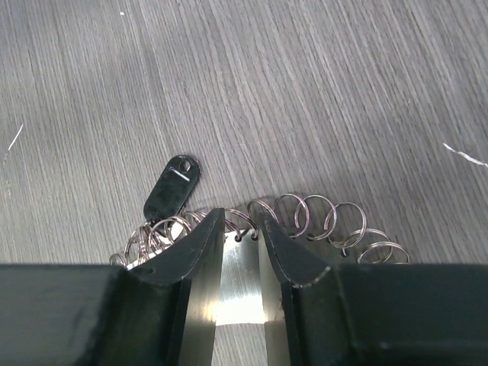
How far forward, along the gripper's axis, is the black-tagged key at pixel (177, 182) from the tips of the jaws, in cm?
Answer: Estimated 3.0 cm.
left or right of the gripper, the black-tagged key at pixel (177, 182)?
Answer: Left.
